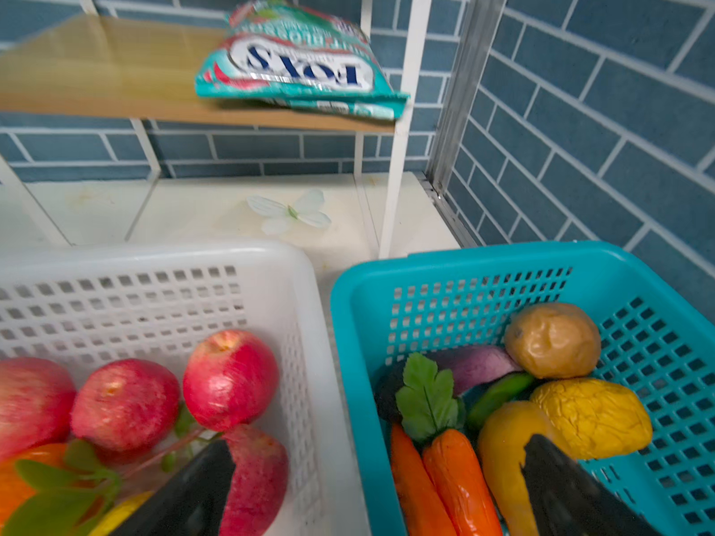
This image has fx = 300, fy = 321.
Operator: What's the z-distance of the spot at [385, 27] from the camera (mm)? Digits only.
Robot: 413
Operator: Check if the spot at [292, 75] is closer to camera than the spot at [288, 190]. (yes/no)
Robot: yes
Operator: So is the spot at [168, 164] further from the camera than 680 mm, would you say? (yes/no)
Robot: no
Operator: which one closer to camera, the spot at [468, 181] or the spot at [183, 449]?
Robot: spot at [183, 449]
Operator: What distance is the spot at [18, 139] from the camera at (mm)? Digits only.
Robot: 404
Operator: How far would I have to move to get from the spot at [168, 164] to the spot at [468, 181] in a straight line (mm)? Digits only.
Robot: 466
